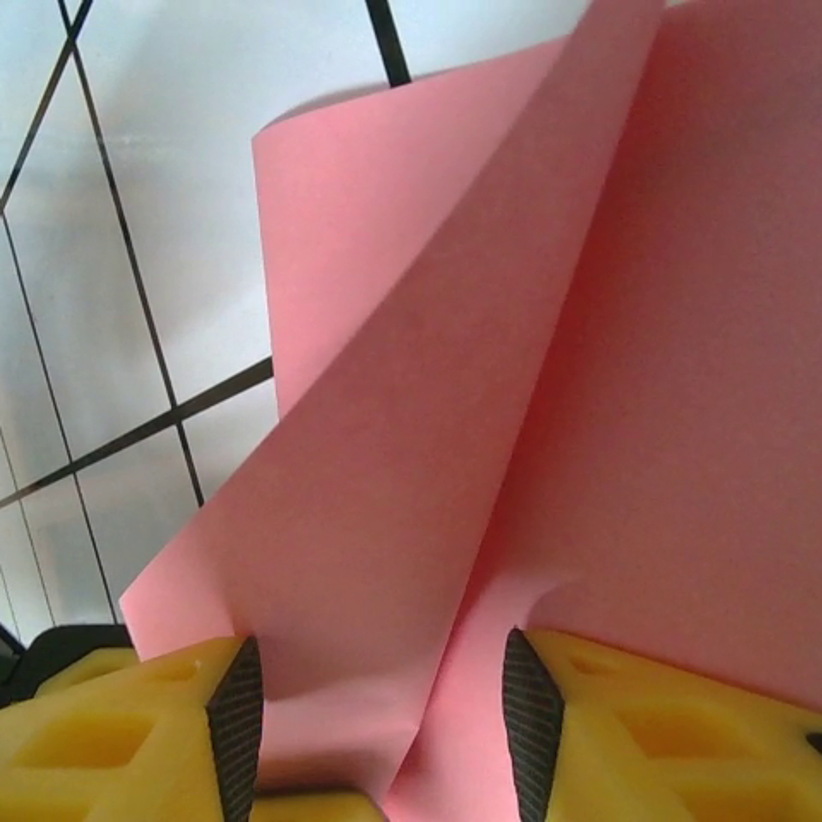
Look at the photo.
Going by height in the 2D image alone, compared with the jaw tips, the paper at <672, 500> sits higher.
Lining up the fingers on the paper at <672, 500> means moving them 0.031 meters right and 0.031 meters up.
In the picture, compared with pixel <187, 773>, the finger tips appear higher.
